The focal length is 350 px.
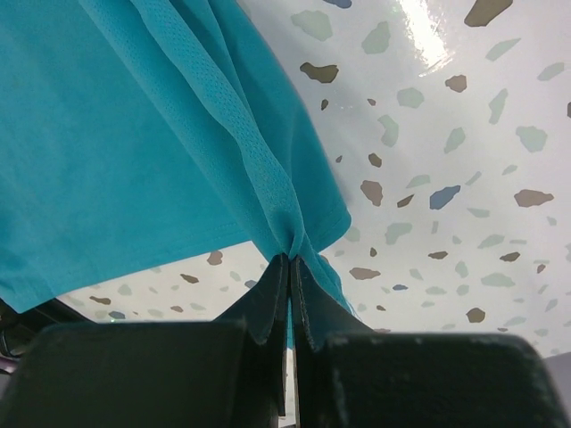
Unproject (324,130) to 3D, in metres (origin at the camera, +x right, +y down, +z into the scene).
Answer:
(0.018, -0.051, 0.201)

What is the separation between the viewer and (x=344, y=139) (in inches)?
8.00

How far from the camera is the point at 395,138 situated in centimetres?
20.0

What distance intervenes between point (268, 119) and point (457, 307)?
212mm

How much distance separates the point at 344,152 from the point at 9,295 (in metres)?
0.316

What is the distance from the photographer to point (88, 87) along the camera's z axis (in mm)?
196

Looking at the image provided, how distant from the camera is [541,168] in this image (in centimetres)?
20.2

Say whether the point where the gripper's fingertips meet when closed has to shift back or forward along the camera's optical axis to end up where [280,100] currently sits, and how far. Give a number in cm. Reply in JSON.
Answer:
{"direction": "forward", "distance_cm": 3.2}

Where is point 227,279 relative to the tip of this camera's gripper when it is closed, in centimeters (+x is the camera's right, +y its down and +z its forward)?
(-5.1, 3.1, 13.4)

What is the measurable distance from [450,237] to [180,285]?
0.213 m

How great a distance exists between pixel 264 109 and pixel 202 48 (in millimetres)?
40

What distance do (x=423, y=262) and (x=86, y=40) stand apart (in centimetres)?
24.8

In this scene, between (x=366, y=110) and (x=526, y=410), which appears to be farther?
(x=366, y=110)

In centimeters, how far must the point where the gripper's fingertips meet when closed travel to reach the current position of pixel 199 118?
9.5

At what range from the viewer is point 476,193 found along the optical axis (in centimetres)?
21.6

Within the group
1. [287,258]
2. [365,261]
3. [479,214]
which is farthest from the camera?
[365,261]

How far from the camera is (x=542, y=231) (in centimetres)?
22.8

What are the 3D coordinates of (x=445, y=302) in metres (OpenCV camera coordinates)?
(0.122, 0.066, 0.277)

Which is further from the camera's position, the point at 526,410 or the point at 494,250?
the point at 494,250

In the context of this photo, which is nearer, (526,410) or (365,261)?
(526,410)

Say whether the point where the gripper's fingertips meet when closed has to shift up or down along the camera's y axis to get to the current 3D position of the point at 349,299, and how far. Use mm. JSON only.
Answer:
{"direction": "down", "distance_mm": 47}

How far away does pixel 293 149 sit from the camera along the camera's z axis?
0.195 meters

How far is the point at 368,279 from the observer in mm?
269

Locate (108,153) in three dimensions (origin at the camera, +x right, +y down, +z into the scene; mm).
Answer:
(-117, -42, 221)

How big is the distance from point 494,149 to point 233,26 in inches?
6.15

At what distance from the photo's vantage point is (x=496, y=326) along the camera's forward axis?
289mm

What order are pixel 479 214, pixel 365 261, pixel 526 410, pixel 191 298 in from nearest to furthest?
pixel 526 410
pixel 479 214
pixel 365 261
pixel 191 298
